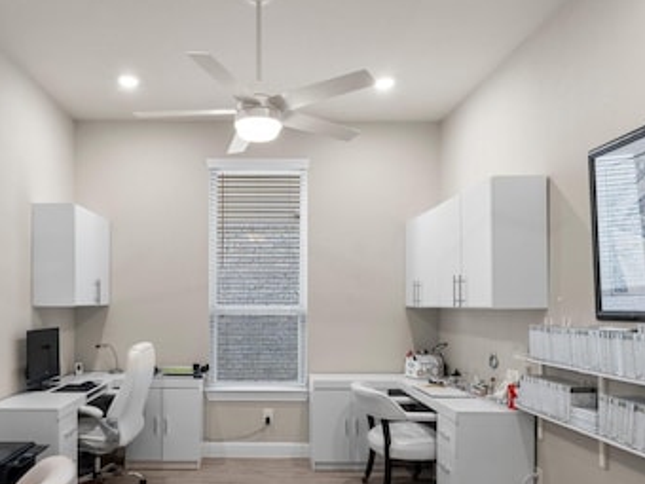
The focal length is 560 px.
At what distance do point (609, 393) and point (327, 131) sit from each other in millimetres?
2119

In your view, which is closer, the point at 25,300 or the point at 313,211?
the point at 25,300

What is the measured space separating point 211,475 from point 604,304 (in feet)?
10.6

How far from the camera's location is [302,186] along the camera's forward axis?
5.50m

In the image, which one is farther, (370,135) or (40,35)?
(370,135)

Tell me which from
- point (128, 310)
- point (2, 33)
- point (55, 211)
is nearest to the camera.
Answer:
point (2, 33)

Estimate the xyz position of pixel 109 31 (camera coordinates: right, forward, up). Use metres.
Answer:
(-1.36, 3.60, 1.32)

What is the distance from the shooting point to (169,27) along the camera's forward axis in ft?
11.7

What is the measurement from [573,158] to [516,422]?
160 cm

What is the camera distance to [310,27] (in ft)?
12.1

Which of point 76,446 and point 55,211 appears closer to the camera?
point 76,446

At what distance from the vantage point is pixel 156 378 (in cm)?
474

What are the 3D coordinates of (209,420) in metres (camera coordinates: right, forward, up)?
(-1.06, 5.06, -1.68)

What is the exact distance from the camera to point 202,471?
4.59 meters

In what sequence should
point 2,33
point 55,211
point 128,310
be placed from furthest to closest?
point 128,310 > point 55,211 > point 2,33

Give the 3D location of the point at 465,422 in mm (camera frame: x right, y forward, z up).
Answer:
(887, 3590, -1147)

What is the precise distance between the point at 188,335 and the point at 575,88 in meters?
3.64

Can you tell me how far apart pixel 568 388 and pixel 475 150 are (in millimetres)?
2276

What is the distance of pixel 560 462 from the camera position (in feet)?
10.9

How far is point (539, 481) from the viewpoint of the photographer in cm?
353

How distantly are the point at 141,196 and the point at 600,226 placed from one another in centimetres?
387

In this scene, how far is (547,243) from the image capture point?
11.9 ft

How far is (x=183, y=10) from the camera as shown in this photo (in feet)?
11.1
